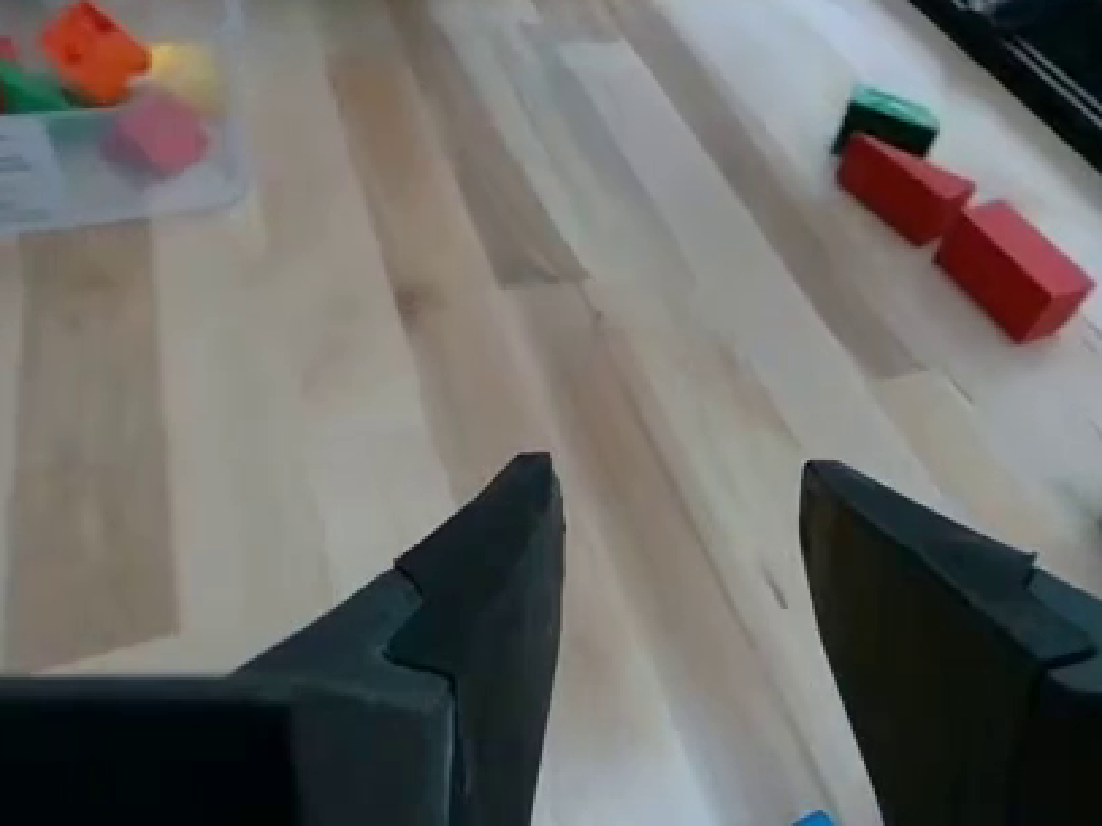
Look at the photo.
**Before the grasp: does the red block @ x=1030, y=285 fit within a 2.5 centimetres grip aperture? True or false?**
false

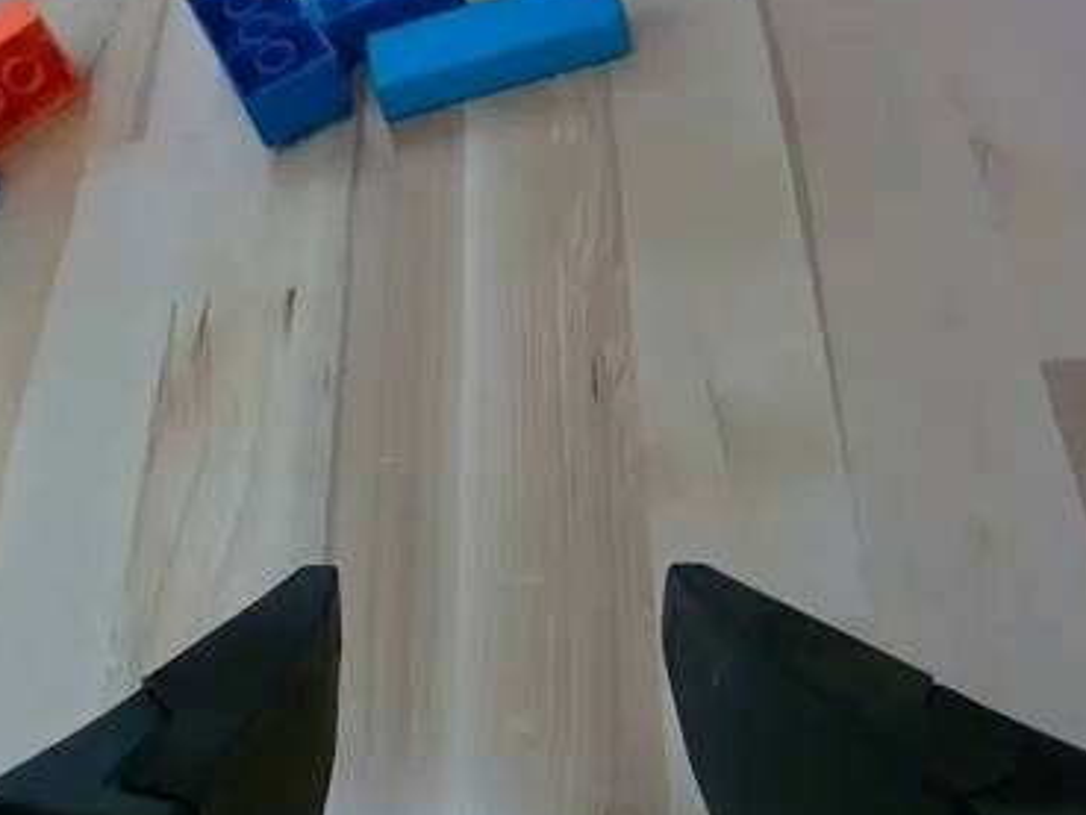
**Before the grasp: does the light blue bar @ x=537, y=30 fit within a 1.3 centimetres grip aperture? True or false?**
false

